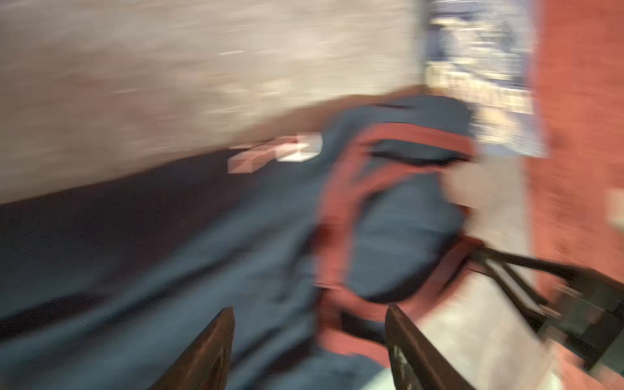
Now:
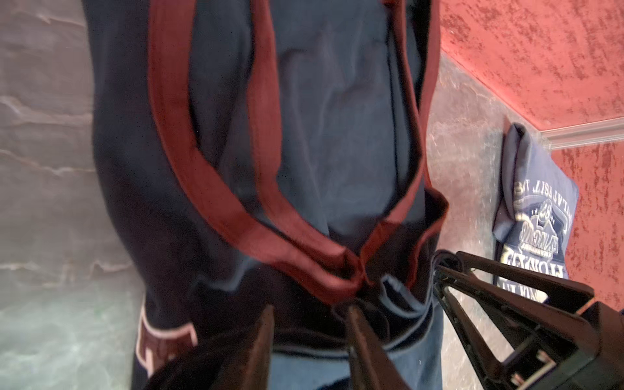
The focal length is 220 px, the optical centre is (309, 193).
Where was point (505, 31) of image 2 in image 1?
out of view
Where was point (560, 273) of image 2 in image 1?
[520, 95]
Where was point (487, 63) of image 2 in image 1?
out of view
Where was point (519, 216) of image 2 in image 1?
[444, 20]
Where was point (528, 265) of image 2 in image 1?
[472, 83]
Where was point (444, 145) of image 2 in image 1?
out of view
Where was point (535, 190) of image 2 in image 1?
out of view
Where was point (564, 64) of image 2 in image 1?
out of view
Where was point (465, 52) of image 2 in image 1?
out of view
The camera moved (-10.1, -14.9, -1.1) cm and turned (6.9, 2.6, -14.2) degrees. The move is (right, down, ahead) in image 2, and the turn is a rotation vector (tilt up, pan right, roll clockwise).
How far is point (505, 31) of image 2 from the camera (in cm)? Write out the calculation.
In image 1: out of view, so can't triangulate
Depth by eye ≈ 24.6 cm
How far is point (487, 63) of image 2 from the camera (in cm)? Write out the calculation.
In image 1: out of view, so can't triangulate
Depth by eye ≈ 29.4 cm
